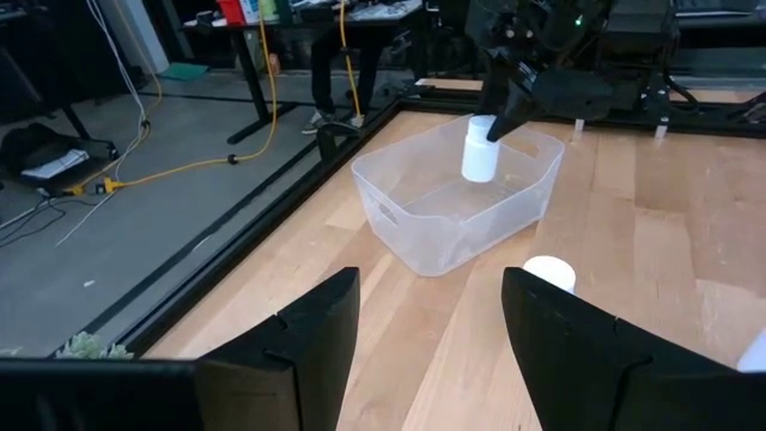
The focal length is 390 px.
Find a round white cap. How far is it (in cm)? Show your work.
Pixel: (546, 267)
Opposite edges: (532, 259), (574, 281)
Size in pixels = √((574 − 532)² + (281 − 259)²) = 47 px
True size ≈ 3.2 cm
Distance from the camera = focal length × true size ÷ size in pixels = 390 × 3.2 ÷ 47 = 26.6 cm
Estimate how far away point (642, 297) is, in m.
0.333
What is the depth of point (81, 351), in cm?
21.9
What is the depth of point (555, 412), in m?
0.078
